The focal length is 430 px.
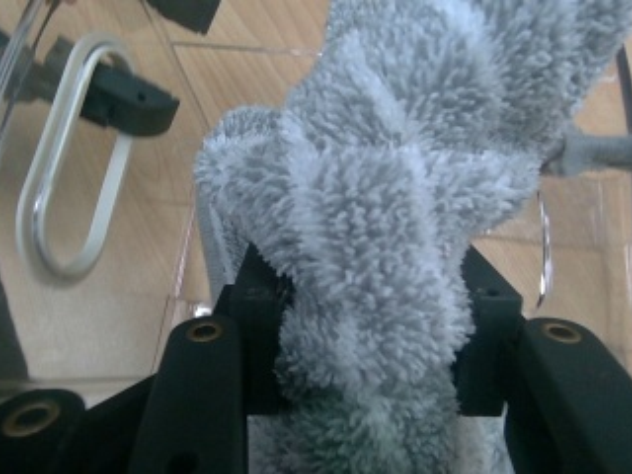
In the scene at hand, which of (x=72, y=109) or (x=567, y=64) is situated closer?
(x=567, y=64)

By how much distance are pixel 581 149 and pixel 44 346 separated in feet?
0.846

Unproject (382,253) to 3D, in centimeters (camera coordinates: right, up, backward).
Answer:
(1.1, -0.3, -7.0)

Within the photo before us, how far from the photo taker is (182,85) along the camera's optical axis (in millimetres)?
276

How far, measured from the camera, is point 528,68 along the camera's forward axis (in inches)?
2.72

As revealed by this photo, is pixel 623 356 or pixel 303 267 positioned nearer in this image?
pixel 303 267

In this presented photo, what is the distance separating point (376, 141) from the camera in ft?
0.239

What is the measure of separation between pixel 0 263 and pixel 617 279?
345mm

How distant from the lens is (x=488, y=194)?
0.071m

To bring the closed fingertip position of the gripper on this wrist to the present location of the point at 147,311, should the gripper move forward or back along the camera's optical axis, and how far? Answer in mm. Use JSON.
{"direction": "forward", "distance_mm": 121}

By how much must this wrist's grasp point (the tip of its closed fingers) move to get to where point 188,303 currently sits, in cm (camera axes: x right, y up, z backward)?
(-7.8, -3.0, -12.1)

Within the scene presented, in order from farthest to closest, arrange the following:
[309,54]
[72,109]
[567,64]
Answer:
[309,54]
[72,109]
[567,64]

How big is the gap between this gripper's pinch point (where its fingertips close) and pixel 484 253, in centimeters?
15.3

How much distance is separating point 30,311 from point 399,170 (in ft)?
0.791

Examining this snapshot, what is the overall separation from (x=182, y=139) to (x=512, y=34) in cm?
22.7

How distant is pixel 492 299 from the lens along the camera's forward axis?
7.3 cm

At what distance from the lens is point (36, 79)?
0.405 ft

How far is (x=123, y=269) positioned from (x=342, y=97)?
20.4 cm

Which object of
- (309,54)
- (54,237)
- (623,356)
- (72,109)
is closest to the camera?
(72,109)

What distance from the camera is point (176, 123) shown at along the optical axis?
0.267m

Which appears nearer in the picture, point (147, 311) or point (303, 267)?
point (303, 267)

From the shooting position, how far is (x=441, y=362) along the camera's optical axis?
0.234 feet

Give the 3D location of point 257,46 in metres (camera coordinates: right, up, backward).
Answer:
(-0.039, 0.126, -0.283)

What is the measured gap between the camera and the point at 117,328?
0.230 metres

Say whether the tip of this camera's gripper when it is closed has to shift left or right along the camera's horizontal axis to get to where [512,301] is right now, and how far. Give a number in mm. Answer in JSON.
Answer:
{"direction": "right", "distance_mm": 25}

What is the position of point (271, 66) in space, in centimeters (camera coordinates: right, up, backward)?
(-2.9, 11.1, -27.9)

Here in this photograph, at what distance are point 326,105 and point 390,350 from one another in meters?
0.043
